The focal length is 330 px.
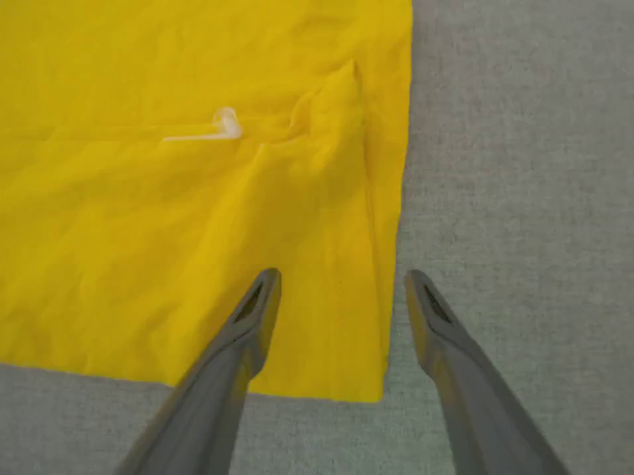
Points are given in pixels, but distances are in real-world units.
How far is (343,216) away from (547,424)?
0.334 feet

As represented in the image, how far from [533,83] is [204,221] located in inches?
5.56

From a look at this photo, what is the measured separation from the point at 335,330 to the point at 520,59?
134 millimetres

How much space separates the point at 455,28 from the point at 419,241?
0.314ft

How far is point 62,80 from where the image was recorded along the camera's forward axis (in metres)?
0.140

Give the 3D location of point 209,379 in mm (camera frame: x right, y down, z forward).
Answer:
(-22, 30, 70)

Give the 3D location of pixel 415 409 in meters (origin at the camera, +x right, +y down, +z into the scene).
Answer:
(0.033, 0.059, 0.109)

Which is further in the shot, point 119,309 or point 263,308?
point 119,309

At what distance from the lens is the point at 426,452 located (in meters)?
0.106

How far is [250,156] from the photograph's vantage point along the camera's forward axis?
118 millimetres

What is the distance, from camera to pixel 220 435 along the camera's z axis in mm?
63

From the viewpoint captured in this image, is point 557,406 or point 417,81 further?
point 417,81

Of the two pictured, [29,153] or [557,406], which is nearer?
[557,406]

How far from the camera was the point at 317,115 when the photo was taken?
115mm

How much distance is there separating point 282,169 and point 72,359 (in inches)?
3.77

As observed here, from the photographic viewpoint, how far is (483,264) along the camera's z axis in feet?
0.375

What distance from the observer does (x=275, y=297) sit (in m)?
0.099

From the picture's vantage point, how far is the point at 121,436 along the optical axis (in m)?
0.115

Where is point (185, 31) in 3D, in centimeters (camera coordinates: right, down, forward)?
(-5.6, -8.8, 14.0)

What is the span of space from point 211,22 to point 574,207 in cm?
16.6

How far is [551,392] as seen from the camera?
0.350 ft
